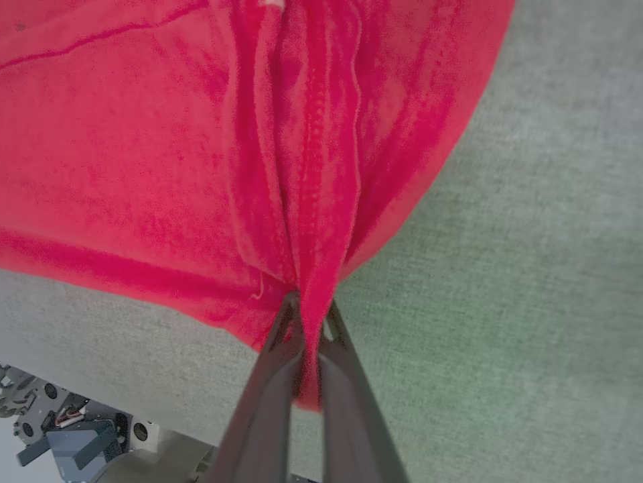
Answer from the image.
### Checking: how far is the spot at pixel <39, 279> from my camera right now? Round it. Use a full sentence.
The estimated depth of the spot at pixel <39, 279> from the camera is 0.15 m.

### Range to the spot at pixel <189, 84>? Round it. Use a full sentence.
From where the picture was taken, the spot at pixel <189, 84> is about 0.11 m away.

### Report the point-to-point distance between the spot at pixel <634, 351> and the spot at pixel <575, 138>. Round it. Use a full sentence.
The spot at pixel <634, 351> and the spot at pixel <575, 138> sit about 0.07 m from each other.

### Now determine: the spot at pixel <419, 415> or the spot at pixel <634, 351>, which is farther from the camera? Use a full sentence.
When the spot at pixel <419, 415> and the spot at pixel <634, 351> are compared by camera distance, the farther is the spot at pixel <419, 415>.

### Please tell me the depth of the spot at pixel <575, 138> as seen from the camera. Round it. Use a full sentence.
The image puts the spot at pixel <575, 138> at a depth of 0.09 m.

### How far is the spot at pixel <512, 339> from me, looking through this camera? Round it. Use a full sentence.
From the viewpoint of this photo, the spot at pixel <512, 339> is 0.11 m away.

